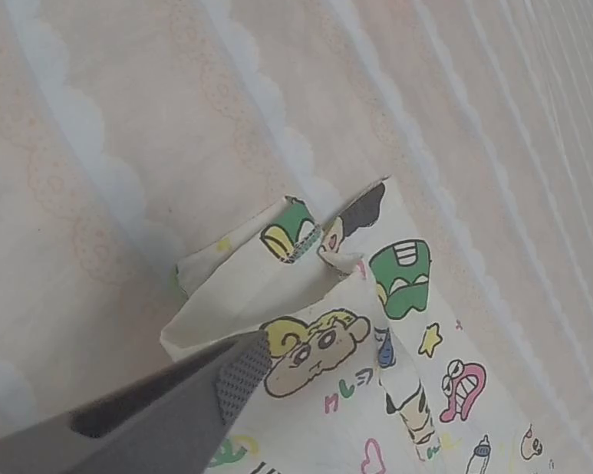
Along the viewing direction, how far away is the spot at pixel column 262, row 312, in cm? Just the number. 17.3
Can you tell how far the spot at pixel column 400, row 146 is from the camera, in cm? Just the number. 23.2
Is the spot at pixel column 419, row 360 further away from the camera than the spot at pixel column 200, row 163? Yep.
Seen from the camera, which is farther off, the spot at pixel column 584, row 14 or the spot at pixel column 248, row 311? spot at pixel column 584, row 14
